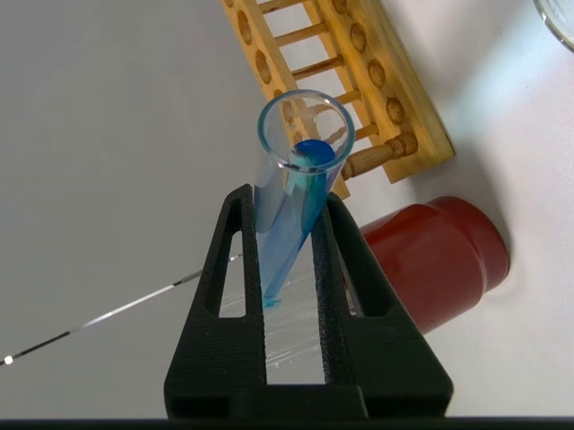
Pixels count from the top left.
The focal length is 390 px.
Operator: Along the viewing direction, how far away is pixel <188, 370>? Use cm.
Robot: 7.1 centimetres, roughly.
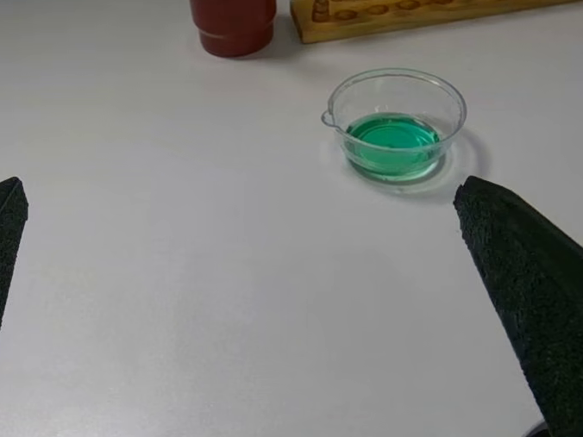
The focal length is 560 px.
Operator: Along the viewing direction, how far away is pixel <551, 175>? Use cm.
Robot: 39.2 centimetres, roughly.
